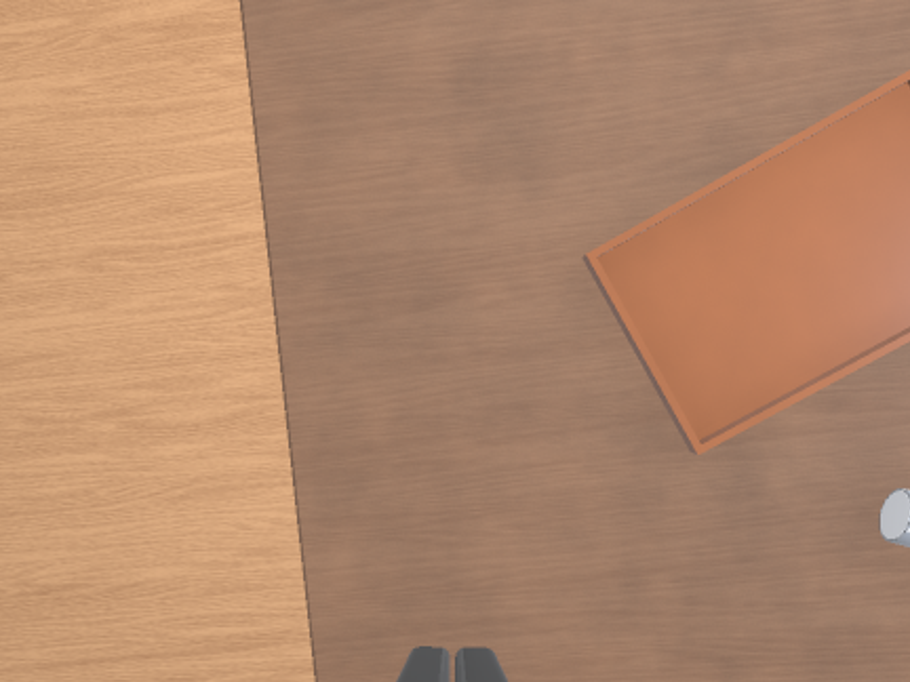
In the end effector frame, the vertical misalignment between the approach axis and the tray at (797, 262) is 10.1cm up.
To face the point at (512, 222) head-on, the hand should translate 2.9cm right and 12.2cm up.
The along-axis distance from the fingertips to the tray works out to 24.7cm.
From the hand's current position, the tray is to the right.
